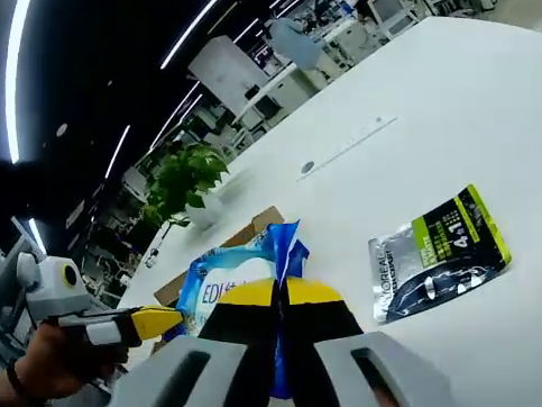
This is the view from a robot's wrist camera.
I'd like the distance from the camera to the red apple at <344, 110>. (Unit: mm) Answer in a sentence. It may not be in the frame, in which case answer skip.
skip

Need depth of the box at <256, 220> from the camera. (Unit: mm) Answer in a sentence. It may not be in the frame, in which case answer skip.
I'd estimate 370 millimeters.

